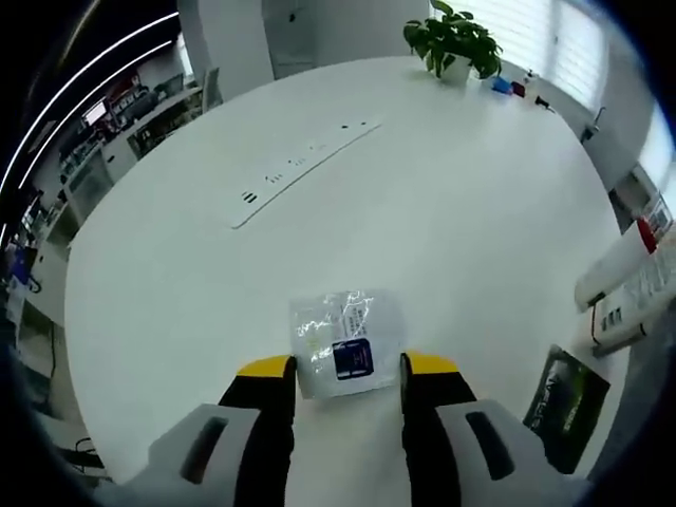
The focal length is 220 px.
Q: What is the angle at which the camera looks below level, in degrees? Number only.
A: 57
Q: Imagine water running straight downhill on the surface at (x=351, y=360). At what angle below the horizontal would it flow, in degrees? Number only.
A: 12
